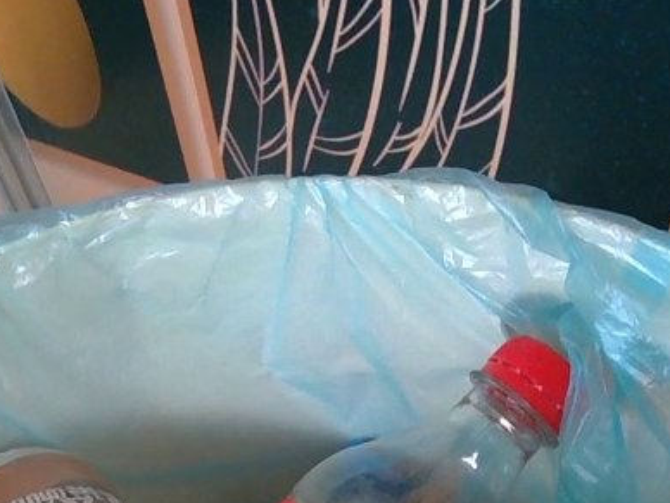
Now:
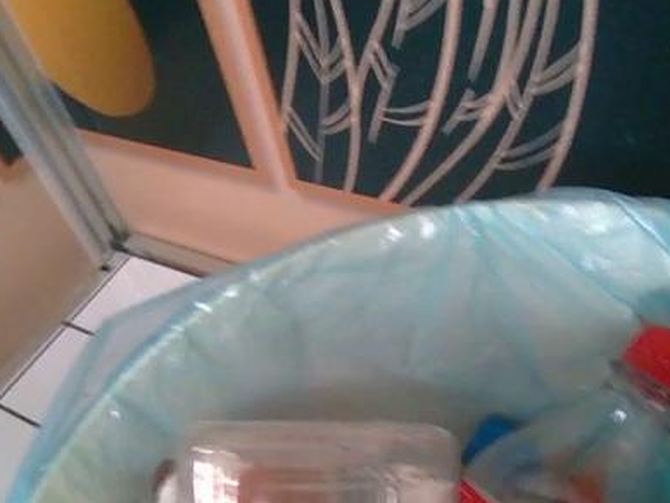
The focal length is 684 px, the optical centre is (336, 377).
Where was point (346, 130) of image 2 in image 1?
[280, 156]
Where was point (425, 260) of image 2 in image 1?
[270, 235]
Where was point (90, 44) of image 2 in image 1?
[43, 50]
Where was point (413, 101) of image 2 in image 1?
[346, 130]
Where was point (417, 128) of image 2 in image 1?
[348, 159]
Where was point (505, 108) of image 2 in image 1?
[432, 143]
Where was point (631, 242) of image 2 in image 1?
[493, 235]
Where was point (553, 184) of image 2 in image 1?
hidden
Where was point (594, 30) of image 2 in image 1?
[515, 66]
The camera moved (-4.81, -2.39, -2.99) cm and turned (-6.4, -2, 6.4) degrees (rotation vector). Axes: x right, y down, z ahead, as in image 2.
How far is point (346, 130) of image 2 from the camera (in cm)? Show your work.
Match in image 1: (280, 156)
Lens distortion: small
Without the rotation = (280, 156) rotated by (6.4, 2, -6.4) degrees = (272, 76)
Parallax in x = 272 - 346 = -74 px
Pixels from centre = 272 - 336 = -64 px
Depth = (focal length · move right - pixels from centre · move ahead) / parallax = (684 · (-4.81) - (-64) · (-2.99)) / (-74) = (-3290.04 - 191.36) / (-74) = -3481.4 / (-74) = 47.0 cm
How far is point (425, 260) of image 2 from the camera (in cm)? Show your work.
Match in image 1: (270, 235)
Lens distortion: small
Without the rotation = (270, 235) rotated by (6.4, 2, -6.4) degrees = (272, 161)
Parallax in x = 272 - 425 = -153 px
Pixels from centre = 272 - 336 = -64 px
Depth = (focal length · move right - pixels from centre · move ahead) / parallax = (684 · (-4.81) - (-64) · (-2.99)) / (-153) = (-3290.04 - 191.36) / (-153) = -3481.4 / (-153) = 22.8 cm
